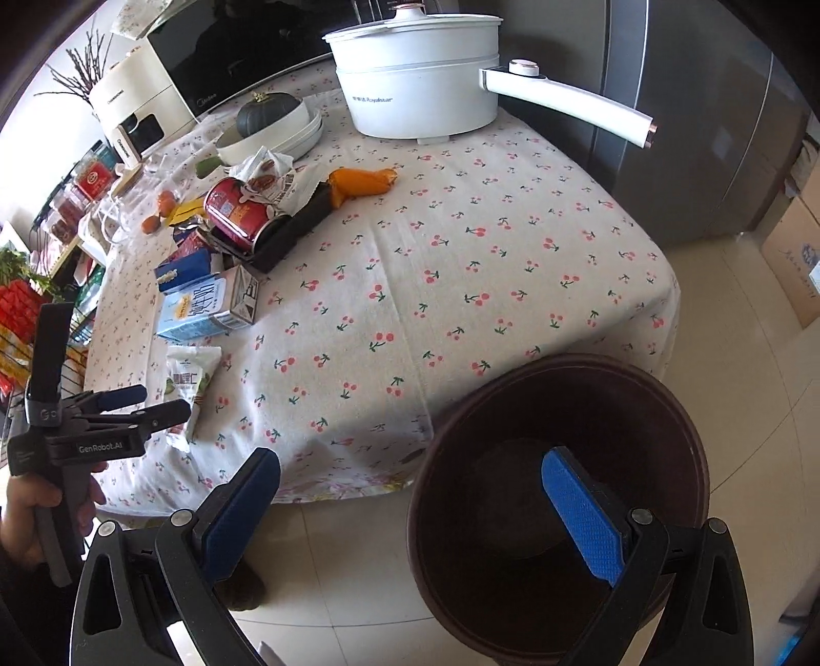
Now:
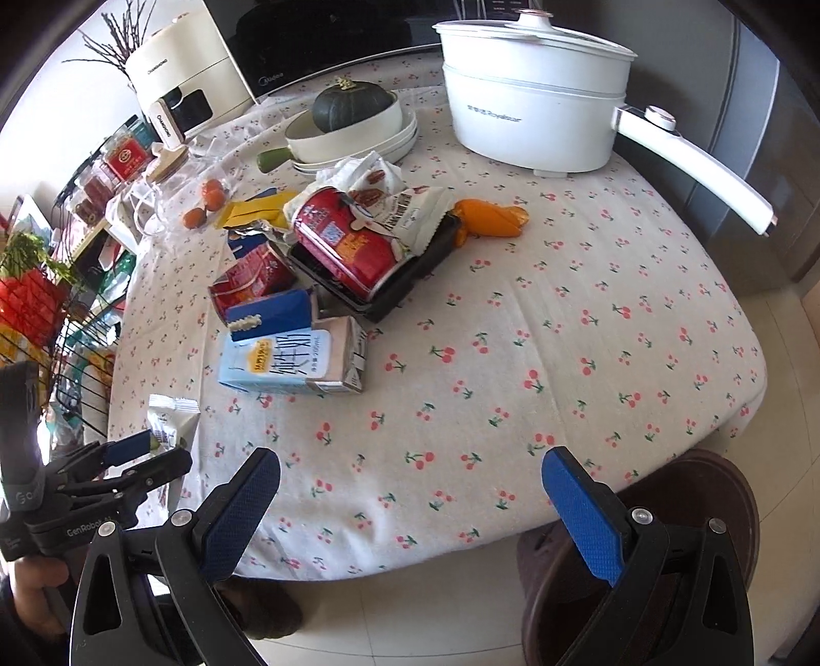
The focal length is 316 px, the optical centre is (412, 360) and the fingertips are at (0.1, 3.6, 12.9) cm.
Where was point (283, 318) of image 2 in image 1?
[192, 269]
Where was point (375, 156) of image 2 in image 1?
[265, 149]
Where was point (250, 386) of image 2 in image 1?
[178, 333]
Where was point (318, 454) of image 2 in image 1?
[220, 378]
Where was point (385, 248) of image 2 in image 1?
[261, 211]
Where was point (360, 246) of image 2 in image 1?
[244, 213]
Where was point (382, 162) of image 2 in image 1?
[270, 153]
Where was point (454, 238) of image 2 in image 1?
[329, 201]
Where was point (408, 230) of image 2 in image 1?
[289, 200]
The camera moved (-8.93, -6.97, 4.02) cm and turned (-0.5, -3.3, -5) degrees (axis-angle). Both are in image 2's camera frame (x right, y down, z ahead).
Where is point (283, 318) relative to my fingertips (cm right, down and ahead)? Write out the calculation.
Same point in image 1: (192, 269)
Lens distortion: too large to triangulate
Depth ~ 18.5 cm
Right of the camera ~ -8.0 cm
Down from the camera ~ -2.6 cm
Offset = (right, down, depth) - fingertips = (-8.0, -2.6, 18.5) - (0.1, 3.6, 12.9) = (-8.1, -6.2, 5.6) cm
Between the fingers? no
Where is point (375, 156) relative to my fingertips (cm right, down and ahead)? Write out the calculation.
Same point in image 1: (265, 149)
Lens distortion: too large to triangulate
Depth ~ 21.5 cm
Right of the camera ~ -2.9 cm
Down from the camera ~ -16.4 cm
Offset = (right, down, depth) - fingertips = (-2.9, -16.4, 21.5) - (0.1, 3.6, 12.9) = (-3.0, -20.0, 8.6) cm
Between the fingers? no
